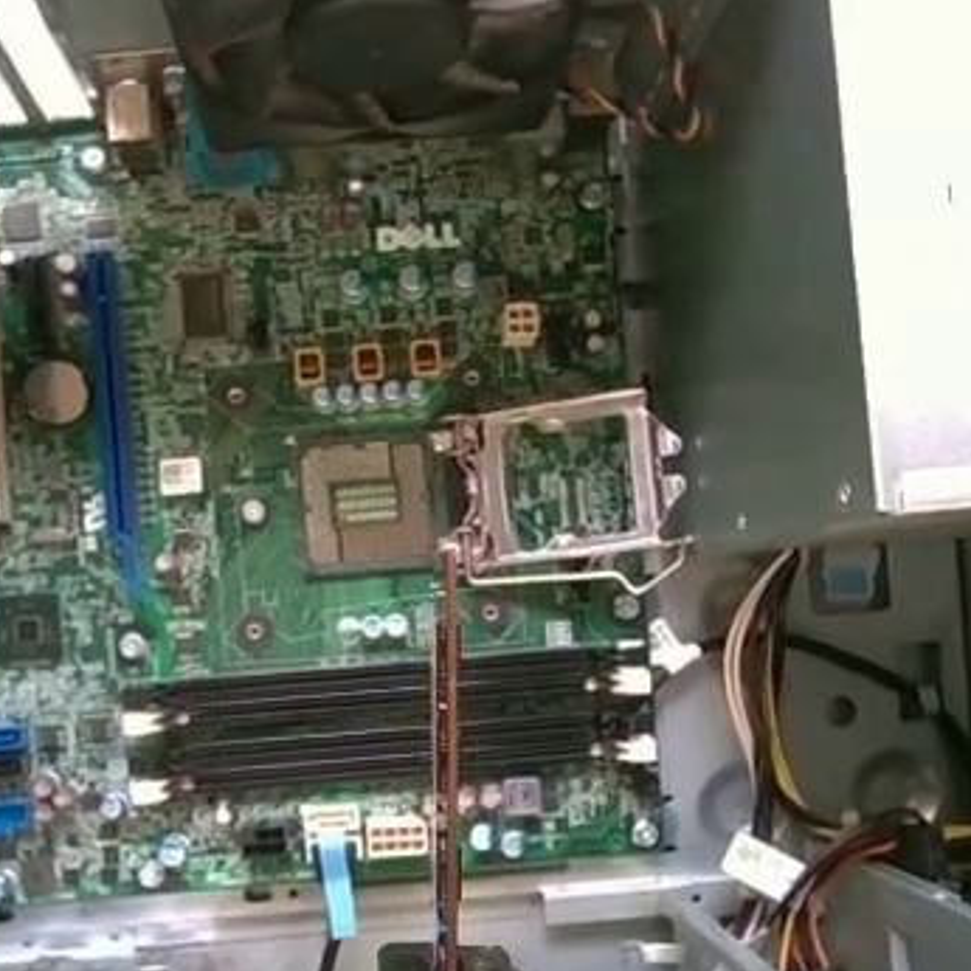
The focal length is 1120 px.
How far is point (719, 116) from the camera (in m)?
0.28
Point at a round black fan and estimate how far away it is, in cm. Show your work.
Position in the image: (313, 46)
Edges: (181, 49), (569, 49)
Span in the image = 569 - 181 = 388 px
Physical span ≈ 9.2 cm
Depth = focal length * physical span / span in the image = 1120 * 9.2 / 388 = 26.6 cm
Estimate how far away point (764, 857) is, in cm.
33.1
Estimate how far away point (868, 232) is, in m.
0.21
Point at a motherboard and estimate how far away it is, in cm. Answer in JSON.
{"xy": [161, 378], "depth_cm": 35.4}
